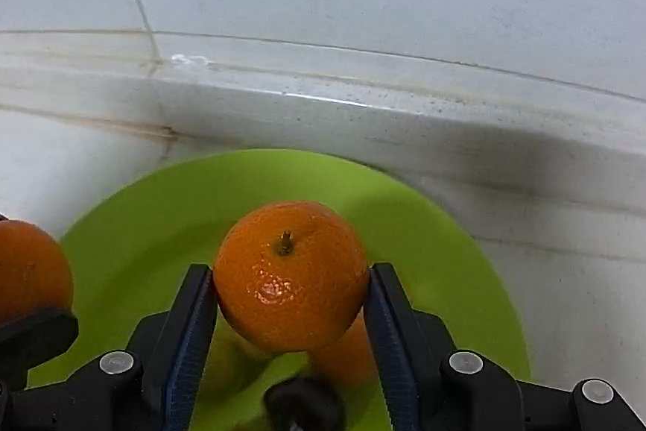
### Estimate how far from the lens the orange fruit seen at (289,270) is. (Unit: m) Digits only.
0.096

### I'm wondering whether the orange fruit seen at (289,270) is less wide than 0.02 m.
no

